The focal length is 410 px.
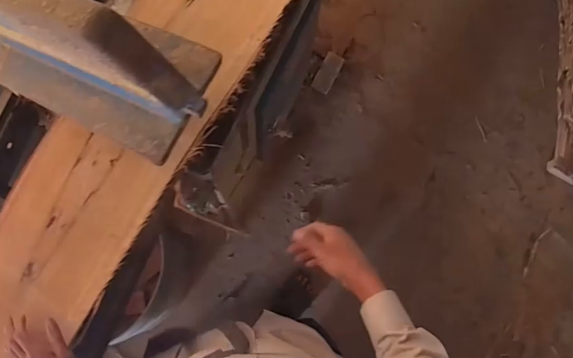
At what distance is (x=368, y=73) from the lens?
172.4 centimetres

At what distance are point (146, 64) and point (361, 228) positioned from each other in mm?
1298

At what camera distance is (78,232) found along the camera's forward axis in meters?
0.608

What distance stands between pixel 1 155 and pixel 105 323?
42.5 centimetres

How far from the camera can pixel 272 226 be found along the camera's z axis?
1543mm

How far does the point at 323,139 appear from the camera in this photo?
1.679m

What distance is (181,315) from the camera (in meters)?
1.438

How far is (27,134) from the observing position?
2.462ft

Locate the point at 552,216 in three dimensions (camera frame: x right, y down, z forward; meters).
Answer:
(1.302, 0.179, 1.679)

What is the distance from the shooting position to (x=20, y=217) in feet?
1.992

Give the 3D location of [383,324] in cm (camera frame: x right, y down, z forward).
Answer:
(14.3, 20.4, 54.7)

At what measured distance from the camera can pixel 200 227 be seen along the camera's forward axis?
1365mm

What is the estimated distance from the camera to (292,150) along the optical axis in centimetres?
167.6

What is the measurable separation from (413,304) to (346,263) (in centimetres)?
115.1

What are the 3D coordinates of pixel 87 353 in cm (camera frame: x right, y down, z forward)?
(-33.0, 30.4, 59.7)
